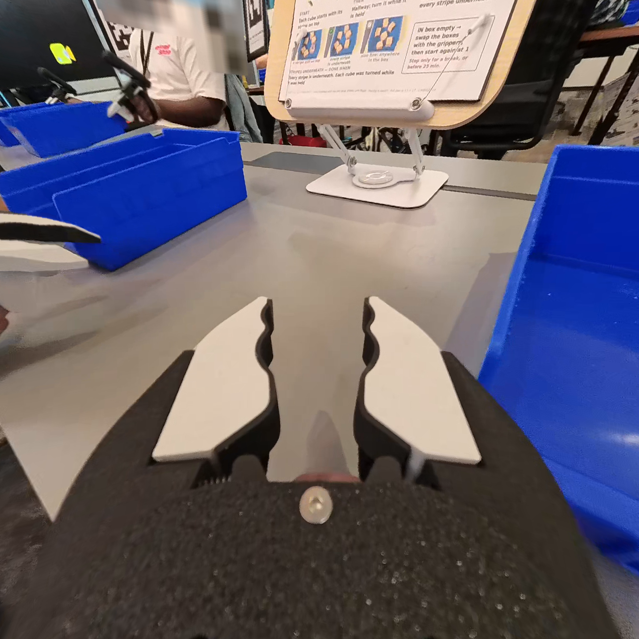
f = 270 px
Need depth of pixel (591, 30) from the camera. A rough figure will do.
125 cm, roughly.

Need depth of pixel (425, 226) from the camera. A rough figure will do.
37 cm, roughly.

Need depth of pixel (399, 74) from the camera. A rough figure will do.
32 cm, roughly.

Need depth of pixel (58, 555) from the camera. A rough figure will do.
5 cm, roughly.

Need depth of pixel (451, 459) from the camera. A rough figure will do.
6 cm, roughly.

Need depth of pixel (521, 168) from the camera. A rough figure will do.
49 cm, roughly.

